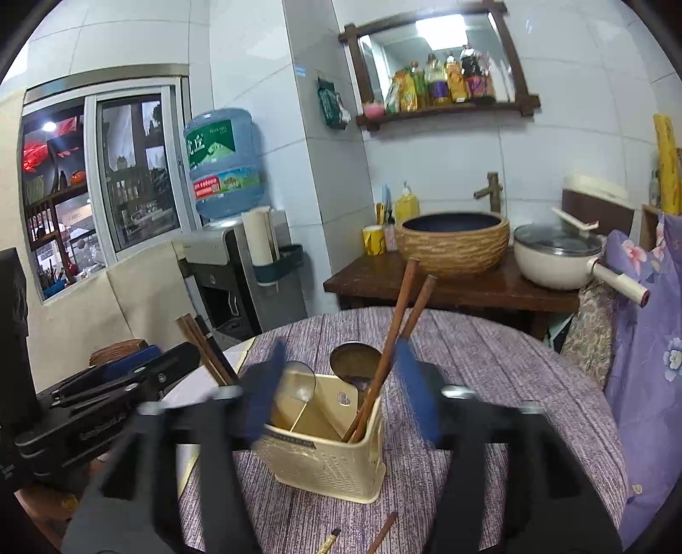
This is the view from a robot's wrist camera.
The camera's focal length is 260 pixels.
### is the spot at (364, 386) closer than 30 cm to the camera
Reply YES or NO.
YES

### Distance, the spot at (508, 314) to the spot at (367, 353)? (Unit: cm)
60.2 cm

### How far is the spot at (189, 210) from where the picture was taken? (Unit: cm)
94.7 cm

